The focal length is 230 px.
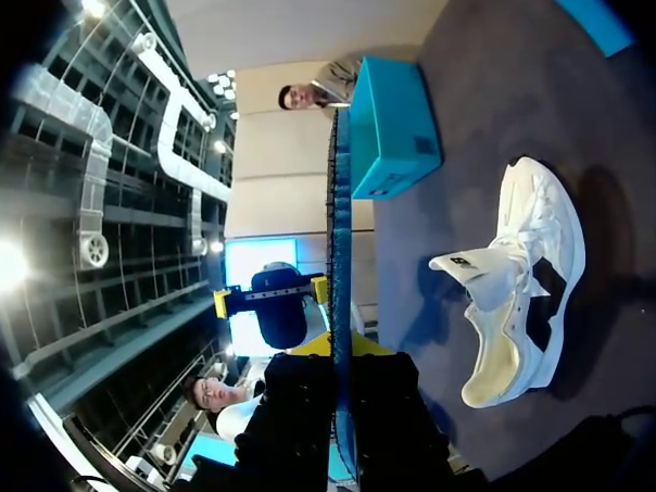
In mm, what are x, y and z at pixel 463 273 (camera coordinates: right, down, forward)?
(101, 20, 150)

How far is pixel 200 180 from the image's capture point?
16.263ft

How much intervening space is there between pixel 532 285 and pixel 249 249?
1.938 m

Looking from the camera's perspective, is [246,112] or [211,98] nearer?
[246,112]

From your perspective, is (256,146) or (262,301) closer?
(262,301)

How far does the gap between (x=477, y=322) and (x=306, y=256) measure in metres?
1.848

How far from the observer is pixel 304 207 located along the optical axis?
85.15 inches

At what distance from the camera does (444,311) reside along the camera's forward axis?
44.4cm

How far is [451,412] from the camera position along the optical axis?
14.22 inches

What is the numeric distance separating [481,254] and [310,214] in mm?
2026

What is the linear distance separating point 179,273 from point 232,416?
19.818 ft

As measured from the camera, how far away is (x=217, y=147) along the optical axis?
5.371 m

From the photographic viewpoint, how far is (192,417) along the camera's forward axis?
366.5cm

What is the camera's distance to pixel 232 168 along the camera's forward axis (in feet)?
7.274

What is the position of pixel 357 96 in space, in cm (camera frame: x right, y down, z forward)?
(8.2, -44.9, 57.4)

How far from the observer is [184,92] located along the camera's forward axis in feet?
11.494

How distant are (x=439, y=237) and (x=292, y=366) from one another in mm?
469

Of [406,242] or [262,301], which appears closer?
[262,301]

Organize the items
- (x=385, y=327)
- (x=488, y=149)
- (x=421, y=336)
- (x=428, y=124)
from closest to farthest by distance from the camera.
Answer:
(x=488, y=149) < (x=428, y=124) < (x=421, y=336) < (x=385, y=327)

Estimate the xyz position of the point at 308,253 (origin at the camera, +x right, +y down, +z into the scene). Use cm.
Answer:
(-16.9, 6.7, 202.5)

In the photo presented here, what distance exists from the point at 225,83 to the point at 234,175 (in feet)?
13.868

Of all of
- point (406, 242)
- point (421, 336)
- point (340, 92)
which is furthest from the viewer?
point (340, 92)

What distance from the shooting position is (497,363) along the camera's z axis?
0.641ft
